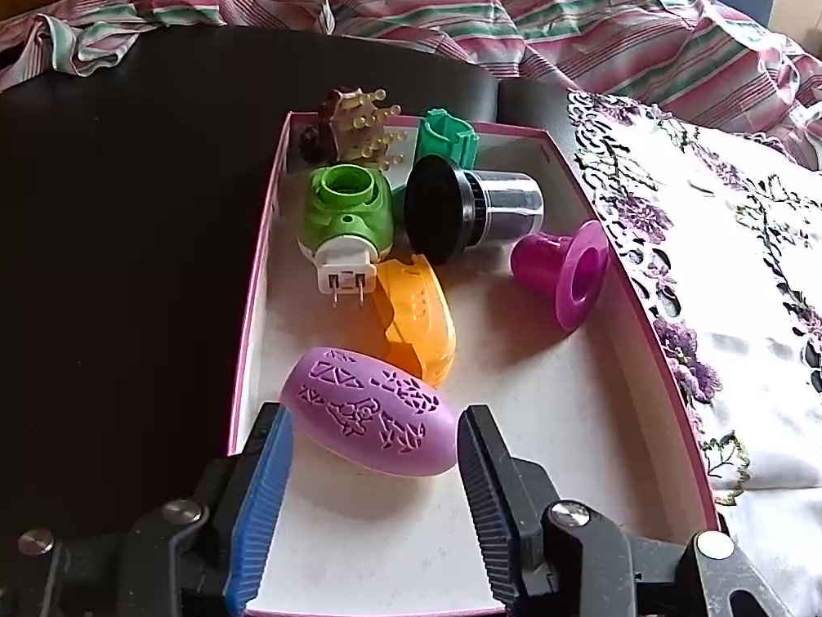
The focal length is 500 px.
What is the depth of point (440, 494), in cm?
18.9
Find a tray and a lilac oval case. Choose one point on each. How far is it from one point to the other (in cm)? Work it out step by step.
Tray: at (587, 404), depth ≈ 22.2 cm
Lilac oval case: at (374, 414), depth ≈ 18.1 cm
Difference across the image ≈ 10.4 cm
Depth difference = 22.2 − 18.1 = 4.1 cm
Straight-line distance = √(difference across the image² + depth difference²) = √(10.4² + 4.1²) = 11.2 cm
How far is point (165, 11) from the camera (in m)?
0.516
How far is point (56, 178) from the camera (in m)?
0.319
